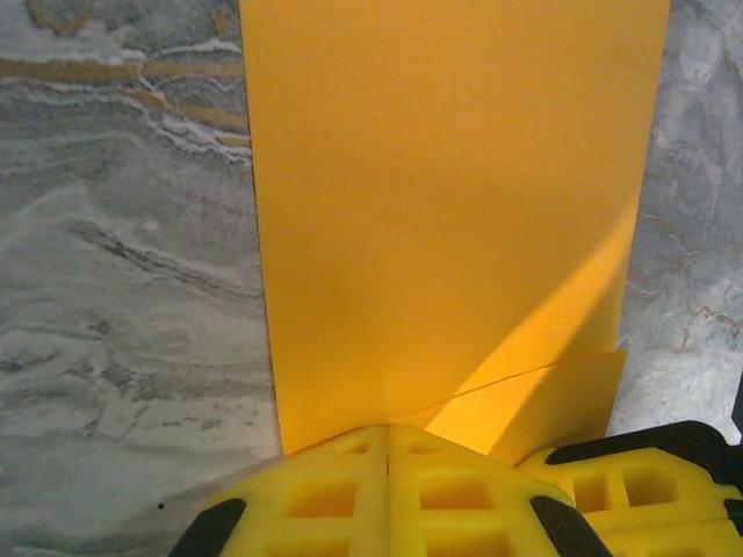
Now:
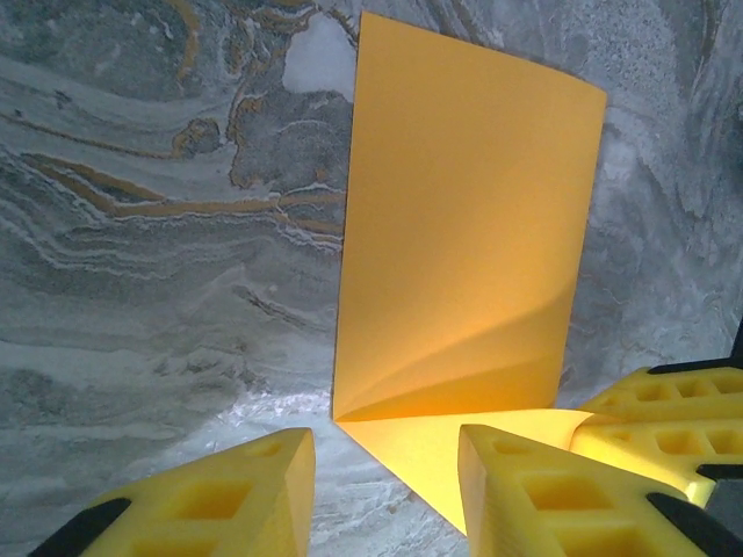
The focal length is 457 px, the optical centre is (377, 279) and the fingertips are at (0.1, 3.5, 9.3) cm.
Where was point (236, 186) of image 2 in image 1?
[45, 29]
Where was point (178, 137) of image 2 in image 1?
out of view
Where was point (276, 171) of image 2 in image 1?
[131, 9]
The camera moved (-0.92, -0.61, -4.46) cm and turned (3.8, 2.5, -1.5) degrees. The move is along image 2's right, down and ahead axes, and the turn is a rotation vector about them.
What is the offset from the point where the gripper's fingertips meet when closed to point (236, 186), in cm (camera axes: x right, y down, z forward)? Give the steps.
Match in image 1: (45, 29)
Lens distortion: small
Without the rotation = (45, 29) rotated by (-3.8, -2.5, 1.5) degrees = (32, 51)
Parallax in x = 32 − 236 = -204 px
Pixels from centre = 32 − 377 = -345 px
Depth = (focal length × move right − pixels from centre × move ahead) / parallax = (457 × (-0.92) − (-345) × (-4.46)) / (-204) = (-420.44 − 1538.7) / (-204) = -1959.14 / (-204) = 9.6 cm
Right of the camera = (x − centre x) × depth / focal length = (236 − 377) × 9.6 / 457 = -3.0 cm
Down from the camera = (y − centre y) × depth / focal length = (186 − 279) × 9.6 / 457 = -2.0 cm
From the fingertips = (right, down, depth) − fingertips = (-3.0, -2.0, 9.6) − (0.1, 3.5, 9.3) = (-3.1, -5.5, 0.3) cm
Between the fingers? no
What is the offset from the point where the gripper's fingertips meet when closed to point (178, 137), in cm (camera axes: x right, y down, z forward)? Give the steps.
Match in image 1: out of view, so can't triangulate
Depth ≈ 8.7 cm
Right of the camera = (x − centre x) × depth / focal length = (178 − 377) × 8.7 / 457 = -3.8 cm
Down from the camera = (y − centre y) × depth / focal length = (137 − 279) × 8.7 / 457 = -2.7 cm
From the fingertips = (right, down, depth) − fingertips = (-3.8, -2.7, 8.7) − (0.1, 3.5, 9.3) = (-3.9, -6.2, -0.6) cm
Between the fingers? no
